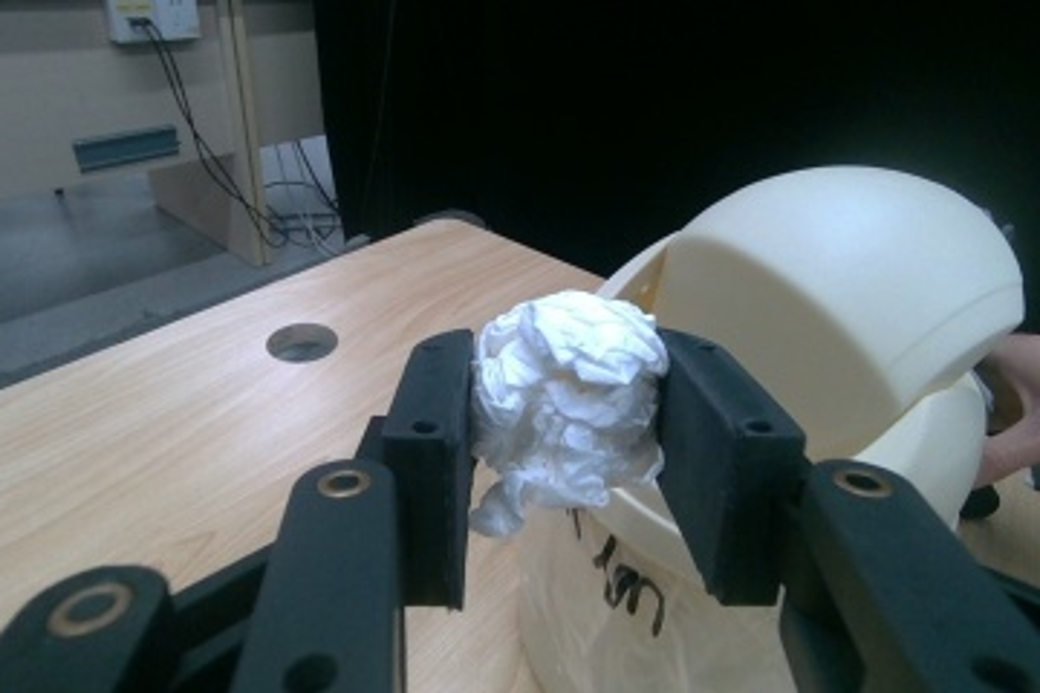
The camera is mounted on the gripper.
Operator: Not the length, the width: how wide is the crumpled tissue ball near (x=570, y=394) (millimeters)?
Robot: 27 mm
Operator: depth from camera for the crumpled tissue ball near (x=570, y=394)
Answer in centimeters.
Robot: 9.4 cm
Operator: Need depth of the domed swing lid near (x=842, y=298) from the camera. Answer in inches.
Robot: 6.4 in
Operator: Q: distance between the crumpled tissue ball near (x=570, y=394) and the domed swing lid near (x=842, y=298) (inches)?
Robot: 4.1 in
